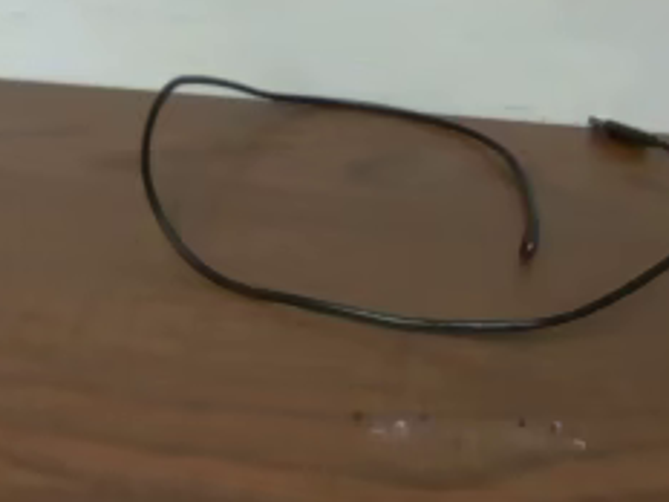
How far off is the spot at [425, 483] from whoever took this picture?
Options: 33.4 centimeters | 117.1 centimeters | 62.5 centimeters
33.4 centimeters
Which has more distance from the camera: the spot at [630, 344] or the spot at [96, 53]?
Options: the spot at [630, 344] | the spot at [96, 53]
the spot at [96, 53]
When you look at this photo, can you tell me which of the two, the spot at [105, 194] or the spot at [555, 27], is positioned farther away from the camera that took it?
Options: the spot at [105, 194] | the spot at [555, 27]
the spot at [555, 27]
I want to know how far the spot at [128, 108] is from the camera.
Options: 58.8 centimeters | 121.7 centimeters | 521.2 centimeters | 251.8 centimeters
58.8 centimeters
i need the depth for the spot at [330, 145]
Options: 79.2 centimeters | 56.1 centimeters
56.1 centimeters
